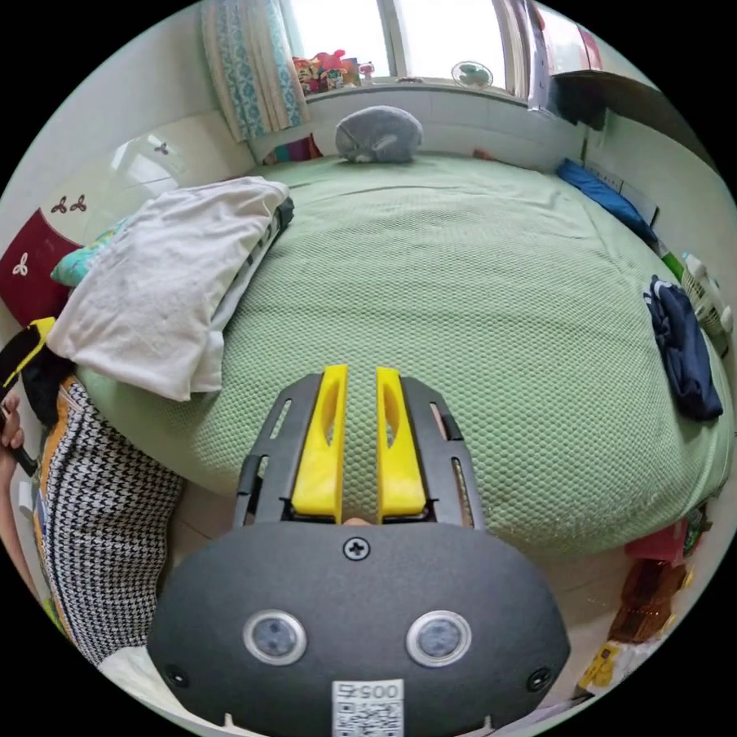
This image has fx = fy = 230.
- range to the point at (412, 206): 466 millimetres
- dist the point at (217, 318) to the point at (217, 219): 178 millimetres
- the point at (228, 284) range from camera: 270 millimetres
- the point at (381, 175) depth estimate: 700 millimetres
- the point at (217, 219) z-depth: 277 millimetres
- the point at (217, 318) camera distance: 271 millimetres
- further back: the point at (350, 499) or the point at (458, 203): the point at (458, 203)
